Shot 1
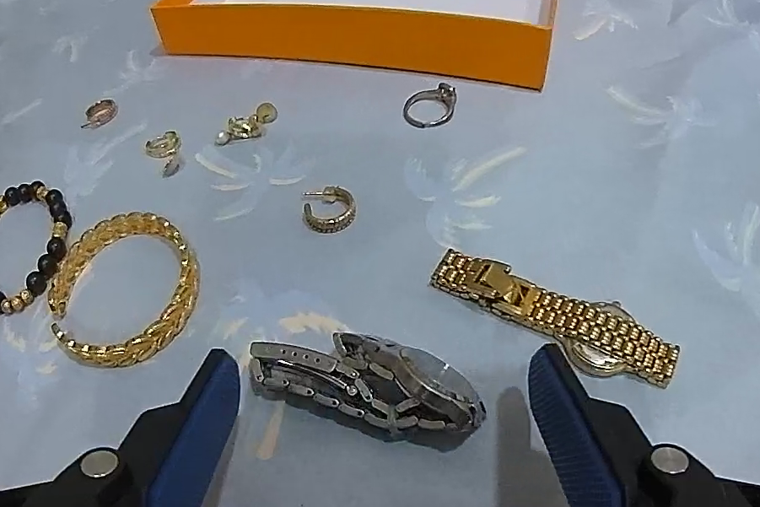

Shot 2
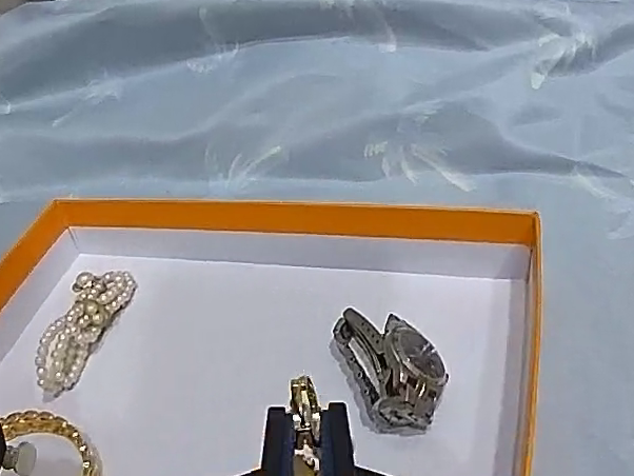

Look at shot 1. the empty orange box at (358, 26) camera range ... 0.22 m
